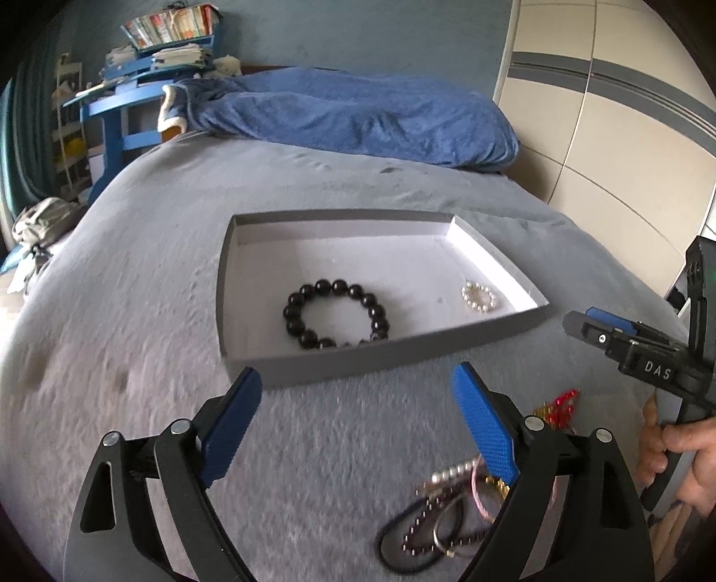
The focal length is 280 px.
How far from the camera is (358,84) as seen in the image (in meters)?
0.89

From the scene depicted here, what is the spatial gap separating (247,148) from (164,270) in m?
0.60

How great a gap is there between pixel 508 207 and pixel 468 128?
0.45m

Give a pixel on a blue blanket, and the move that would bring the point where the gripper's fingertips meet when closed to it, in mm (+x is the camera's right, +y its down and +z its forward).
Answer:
(349,117), offset (-29, -649, 674)

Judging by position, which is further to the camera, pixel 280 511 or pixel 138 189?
pixel 138 189

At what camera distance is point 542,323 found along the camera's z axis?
0.862 feet

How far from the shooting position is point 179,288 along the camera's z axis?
21.5 cm

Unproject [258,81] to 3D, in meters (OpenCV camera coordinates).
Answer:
(-0.429, -0.924, 0.864)

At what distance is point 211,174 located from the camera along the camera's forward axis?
0.46 m

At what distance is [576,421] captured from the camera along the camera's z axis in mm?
164

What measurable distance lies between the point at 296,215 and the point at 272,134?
0.70 m

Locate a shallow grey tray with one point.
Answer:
[394, 354]

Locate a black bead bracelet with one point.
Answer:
(336,314)

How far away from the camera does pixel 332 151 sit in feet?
2.71

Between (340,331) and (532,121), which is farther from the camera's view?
(532,121)

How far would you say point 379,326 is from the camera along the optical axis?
209mm

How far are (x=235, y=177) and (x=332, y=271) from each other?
13.63 inches

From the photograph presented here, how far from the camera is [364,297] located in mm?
230

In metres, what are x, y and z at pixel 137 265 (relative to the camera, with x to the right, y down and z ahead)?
(-0.234, -0.032, 0.222)
